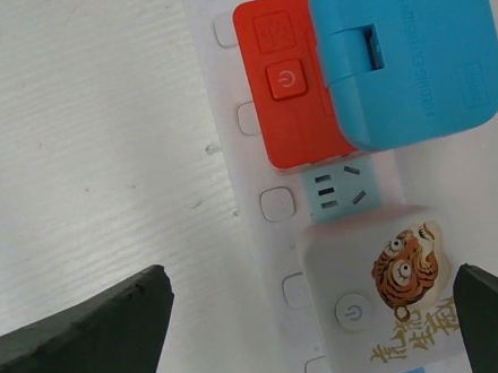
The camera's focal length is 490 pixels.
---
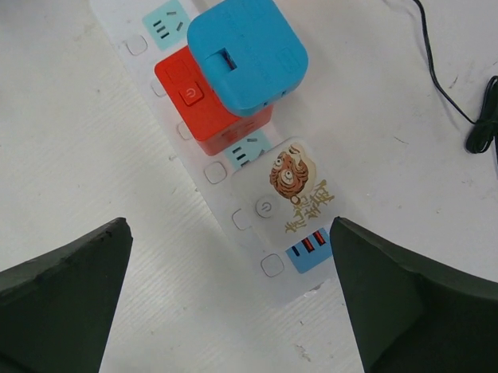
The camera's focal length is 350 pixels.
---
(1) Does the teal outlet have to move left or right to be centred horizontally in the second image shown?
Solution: Right
